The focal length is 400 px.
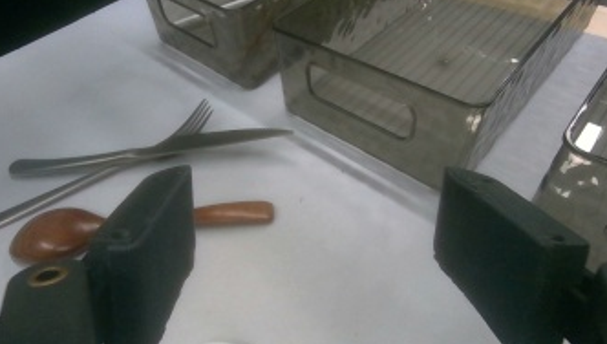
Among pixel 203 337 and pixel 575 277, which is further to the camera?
pixel 203 337

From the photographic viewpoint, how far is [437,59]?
35.8cm

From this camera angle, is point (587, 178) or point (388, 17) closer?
point (587, 178)

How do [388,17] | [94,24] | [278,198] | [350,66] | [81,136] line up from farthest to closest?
[94,24] > [388,17] > [81,136] > [278,198] > [350,66]

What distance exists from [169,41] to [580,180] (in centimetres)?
36.6

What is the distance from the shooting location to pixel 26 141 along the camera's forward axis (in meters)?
0.33

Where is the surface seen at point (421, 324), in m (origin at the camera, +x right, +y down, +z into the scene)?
(0.062, 0.080, 0.214)

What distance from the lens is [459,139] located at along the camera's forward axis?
0.751 feet

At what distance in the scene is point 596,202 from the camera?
7.58 inches

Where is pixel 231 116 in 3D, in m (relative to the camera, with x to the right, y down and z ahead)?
(-0.061, -0.047, 0.333)

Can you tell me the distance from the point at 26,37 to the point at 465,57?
52.0 centimetres

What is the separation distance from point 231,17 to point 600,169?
0.813ft

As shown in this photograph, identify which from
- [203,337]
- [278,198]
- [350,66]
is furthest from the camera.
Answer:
[278,198]

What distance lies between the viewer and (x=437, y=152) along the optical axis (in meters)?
0.24

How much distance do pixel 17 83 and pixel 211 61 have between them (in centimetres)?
21.0

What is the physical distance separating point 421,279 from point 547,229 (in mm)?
167

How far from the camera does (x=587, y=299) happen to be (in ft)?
0.22

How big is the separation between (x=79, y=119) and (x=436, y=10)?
364 mm

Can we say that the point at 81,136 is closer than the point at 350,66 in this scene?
No

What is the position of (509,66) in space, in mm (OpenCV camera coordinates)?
(174, -89, 345)

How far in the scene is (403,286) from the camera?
0.747 feet

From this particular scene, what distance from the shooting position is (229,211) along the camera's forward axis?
25.7 centimetres

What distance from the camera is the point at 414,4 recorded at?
416mm
